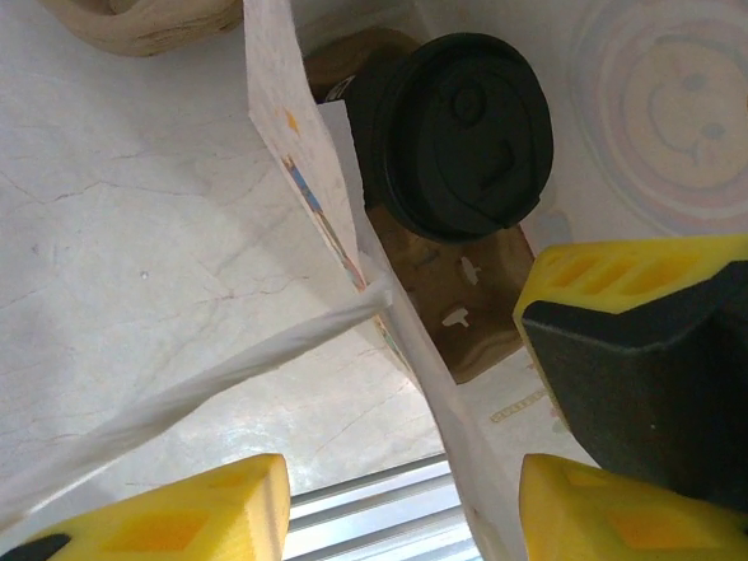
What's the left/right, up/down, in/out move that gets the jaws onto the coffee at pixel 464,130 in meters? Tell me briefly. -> Should be 0.03 metres to the right, 0.04 metres up and 0.14 metres forward.
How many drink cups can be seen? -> There is one drink cup in view.
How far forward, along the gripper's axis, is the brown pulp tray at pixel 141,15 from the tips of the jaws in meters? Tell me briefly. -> Still 0.19 metres.
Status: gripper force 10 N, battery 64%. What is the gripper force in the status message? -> 10 N
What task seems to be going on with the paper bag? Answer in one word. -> Unpacking
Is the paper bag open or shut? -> The paper bag is open.
